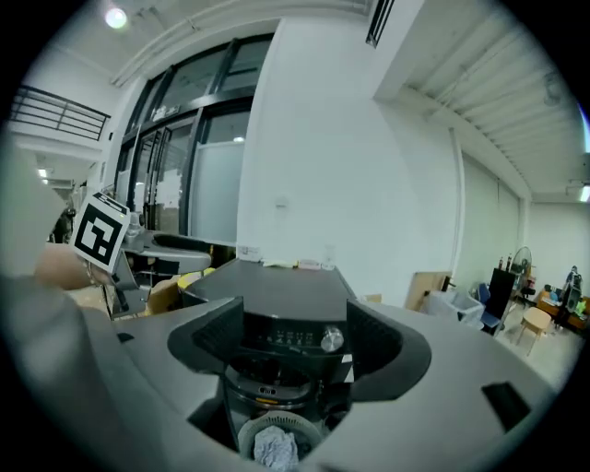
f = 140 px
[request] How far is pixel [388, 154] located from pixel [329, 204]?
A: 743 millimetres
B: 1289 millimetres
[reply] A
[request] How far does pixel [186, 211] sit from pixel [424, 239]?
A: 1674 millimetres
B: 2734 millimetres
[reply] B
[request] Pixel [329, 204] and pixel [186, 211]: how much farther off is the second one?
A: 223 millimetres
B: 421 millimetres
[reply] B
